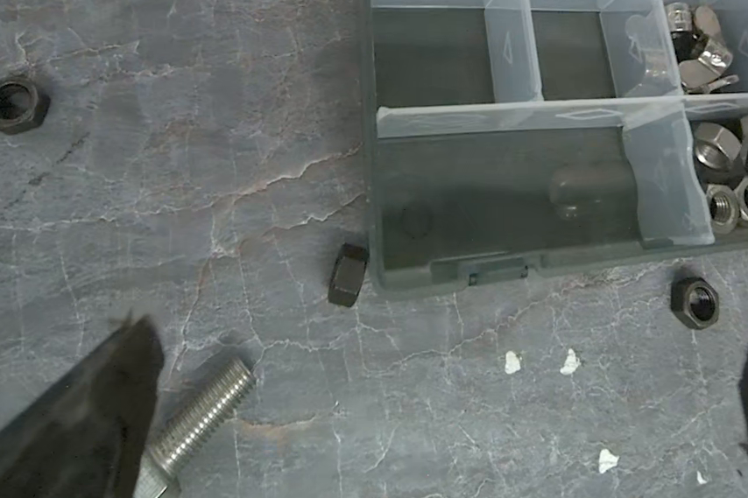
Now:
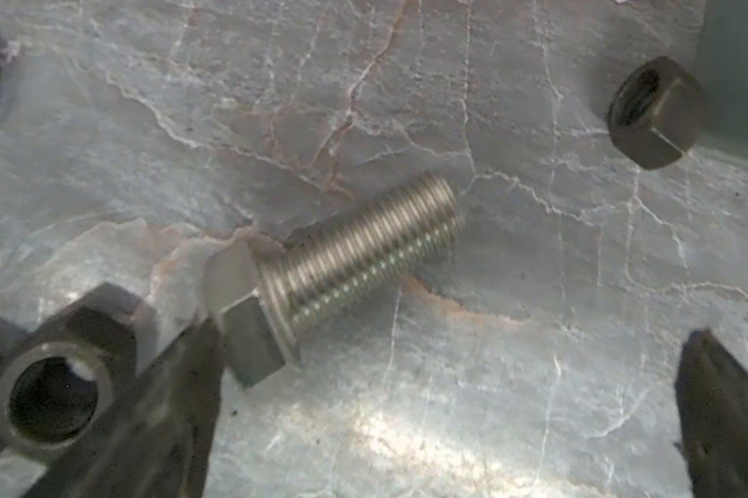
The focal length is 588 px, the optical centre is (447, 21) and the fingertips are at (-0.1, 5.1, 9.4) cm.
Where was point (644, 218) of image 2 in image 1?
[366, 332]
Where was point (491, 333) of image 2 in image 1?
[294, 433]
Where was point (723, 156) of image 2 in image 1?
[378, 286]
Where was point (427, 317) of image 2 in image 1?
[255, 439]
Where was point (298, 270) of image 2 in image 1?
[167, 439]
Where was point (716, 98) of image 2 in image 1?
[369, 257]
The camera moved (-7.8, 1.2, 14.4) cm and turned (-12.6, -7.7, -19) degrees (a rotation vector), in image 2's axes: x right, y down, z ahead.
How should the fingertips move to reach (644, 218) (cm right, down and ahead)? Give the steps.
In image 1: (366, 332)
Lens distortion: small
Corrected for the turn = (366, 332) rotated by (12.6, 7.7, 19) degrees = (380, 154)
Parallax in x = 380 - 644 = -264 px
Pixels from centre = 380 - 447 = -67 px
Depth = (focal length * move right - pixels from centre * move ahead) / parallax = (588 * (-7.8) - (-67) * 14.4) / (-264) = (-4586.4 - (-964.8)) / (-264) = -3621.6 / (-264) = 13.7 cm
Right of the camera ≈ 4.6 cm
Down from the camera ≈ 4.3 cm
From the fingertips = (right, down, depth) - fingertips = (4.6, 4.3, 13.7) - (-0.1, 5.1, 9.4) = (4.7, -0.8, 4.3) cm
Would the fingertips close on that exact spot? no
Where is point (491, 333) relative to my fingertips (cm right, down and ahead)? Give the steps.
In image 1: (294, 433)
Lens distortion: small
Corrected for the turn = (294, 433) rotated by (12.6, 7.7, 19) degrees = (298, 207)
Parallax in x = 298 - 491 = -193 px
Pixels from centre = 298 - 447 = -149 px
Depth = (focal length * move right - pixels from centre * move ahead) / parallax = (588 * (-7.8) - (-149) * 14.4) / (-193) = (-4586.4 - (-2145.6)) / (-193) = -2440.8 / (-193) = 12.6 cm
Right of the camera ≈ 0.9 cm
Down from the camera ≈ 6.3 cm
From the fingertips = (right, down, depth) - fingertips = (0.9, 6.3, 12.6) - (-0.1, 5.1, 9.4) = (1.0, 1.2, 3.2) cm
Would the fingertips close on that exact spot? no
